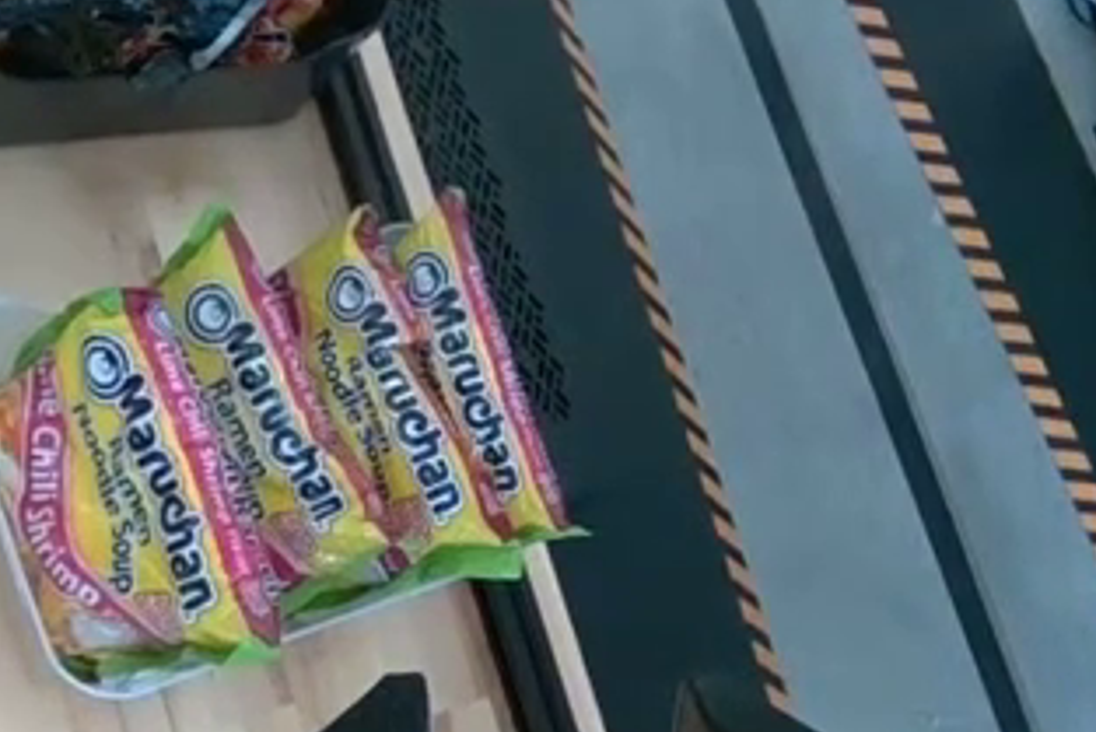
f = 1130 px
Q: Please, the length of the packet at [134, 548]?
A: 12cm.
